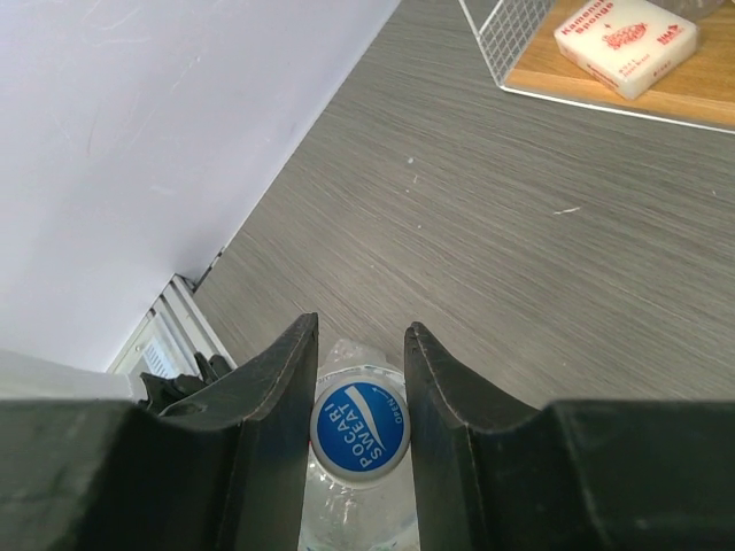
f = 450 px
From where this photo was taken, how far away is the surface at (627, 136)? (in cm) approx. 41.8 centimeters
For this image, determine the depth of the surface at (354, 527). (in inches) approx. 6.3 inches
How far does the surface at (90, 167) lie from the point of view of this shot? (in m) approx. 0.609 meters
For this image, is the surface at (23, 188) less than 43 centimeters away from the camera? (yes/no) no
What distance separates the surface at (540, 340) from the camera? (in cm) approx. 39.9 centimeters
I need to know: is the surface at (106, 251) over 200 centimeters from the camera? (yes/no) no
